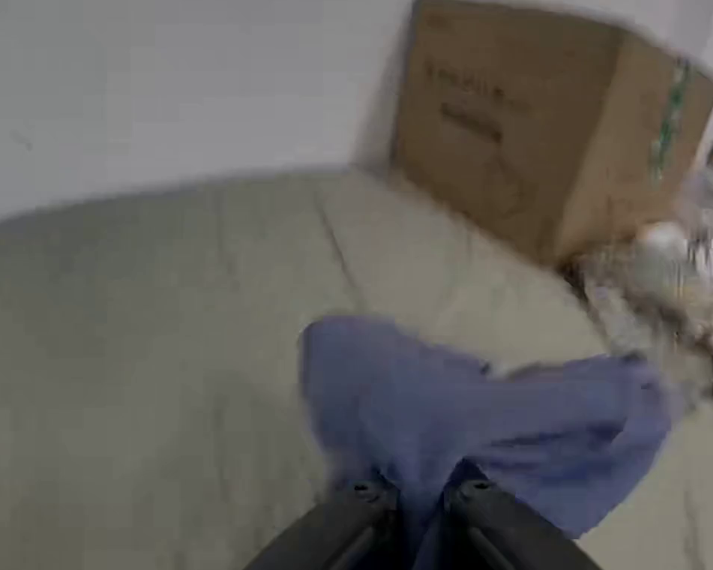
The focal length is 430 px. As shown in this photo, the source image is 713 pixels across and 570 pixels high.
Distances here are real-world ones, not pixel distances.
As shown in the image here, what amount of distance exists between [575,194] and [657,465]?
0.485 meters

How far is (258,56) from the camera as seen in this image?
87.1 centimetres

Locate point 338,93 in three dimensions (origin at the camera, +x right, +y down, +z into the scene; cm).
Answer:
(-5.6, -48.5, 102.0)

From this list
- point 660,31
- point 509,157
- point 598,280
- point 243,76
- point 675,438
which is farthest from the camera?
point 660,31

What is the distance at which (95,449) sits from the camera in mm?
374

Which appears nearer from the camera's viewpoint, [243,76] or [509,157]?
[509,157]

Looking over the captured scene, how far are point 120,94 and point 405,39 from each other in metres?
0.706

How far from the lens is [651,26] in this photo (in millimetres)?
1336

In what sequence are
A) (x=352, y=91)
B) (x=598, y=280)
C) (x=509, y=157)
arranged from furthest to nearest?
(x=352, y=91) > (x=509, y=157) > (x=598, y=280)

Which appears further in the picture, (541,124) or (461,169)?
(461,169)

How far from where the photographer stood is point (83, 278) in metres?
0.599

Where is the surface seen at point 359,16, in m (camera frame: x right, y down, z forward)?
(-0.012, -0.655, 0.917)

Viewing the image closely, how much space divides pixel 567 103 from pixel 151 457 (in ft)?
2.557

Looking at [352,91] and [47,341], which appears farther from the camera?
[352,91]

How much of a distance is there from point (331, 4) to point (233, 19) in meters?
0.235

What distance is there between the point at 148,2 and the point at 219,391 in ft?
2.528

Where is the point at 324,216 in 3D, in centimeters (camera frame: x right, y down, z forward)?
(-6.6, -13.8, 85.4)

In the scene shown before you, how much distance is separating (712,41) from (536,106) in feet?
5.056

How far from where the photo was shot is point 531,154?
2.344 feet

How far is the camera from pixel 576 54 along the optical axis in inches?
22.87

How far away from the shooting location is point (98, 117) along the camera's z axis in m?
0.770

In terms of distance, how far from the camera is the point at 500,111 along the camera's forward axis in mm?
760

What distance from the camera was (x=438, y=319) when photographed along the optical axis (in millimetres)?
613
